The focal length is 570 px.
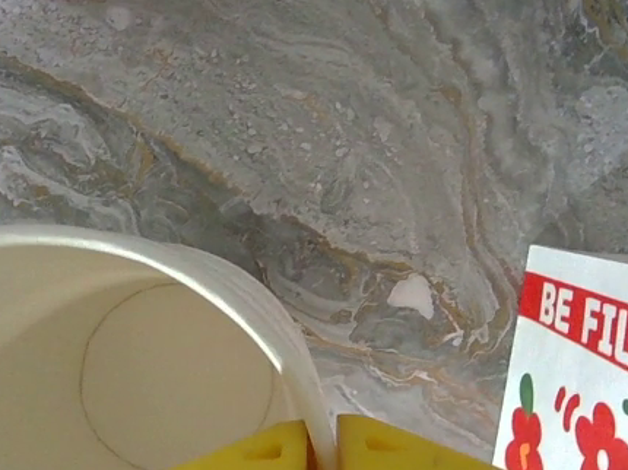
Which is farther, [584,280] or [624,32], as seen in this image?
[624,32]

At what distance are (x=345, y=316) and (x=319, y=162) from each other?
0.229ft

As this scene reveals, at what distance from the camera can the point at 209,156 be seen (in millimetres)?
254

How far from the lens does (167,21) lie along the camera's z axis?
0.25m

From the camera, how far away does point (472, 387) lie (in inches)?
10.26

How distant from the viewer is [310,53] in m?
0.25

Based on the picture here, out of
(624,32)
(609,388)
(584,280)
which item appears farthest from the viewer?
(624,32)

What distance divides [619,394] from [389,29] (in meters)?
0.17

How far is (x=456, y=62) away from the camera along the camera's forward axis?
25.1 cm

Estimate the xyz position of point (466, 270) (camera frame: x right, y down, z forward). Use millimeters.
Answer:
(69, 16, 257)

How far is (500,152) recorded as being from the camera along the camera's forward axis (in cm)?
25.3

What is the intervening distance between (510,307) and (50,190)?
0.702 feet

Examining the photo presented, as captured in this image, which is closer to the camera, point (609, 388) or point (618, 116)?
point (609, 388)

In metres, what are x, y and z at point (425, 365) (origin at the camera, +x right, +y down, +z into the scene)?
(0.051, 0.060, 0.260)

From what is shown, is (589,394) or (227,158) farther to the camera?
(227,158)

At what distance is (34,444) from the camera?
14.9 centimetres

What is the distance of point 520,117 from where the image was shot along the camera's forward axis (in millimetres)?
252

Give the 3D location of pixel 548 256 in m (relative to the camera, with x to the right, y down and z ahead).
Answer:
(0.097, 0.009, 0.234)

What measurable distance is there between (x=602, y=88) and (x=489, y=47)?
0.05 m

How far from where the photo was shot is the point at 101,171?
254 mm

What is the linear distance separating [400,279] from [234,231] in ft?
0.26

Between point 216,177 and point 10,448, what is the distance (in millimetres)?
142

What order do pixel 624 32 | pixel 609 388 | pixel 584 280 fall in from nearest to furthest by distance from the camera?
pixel 609 388 < pixel 584 280 < pixel 624 32
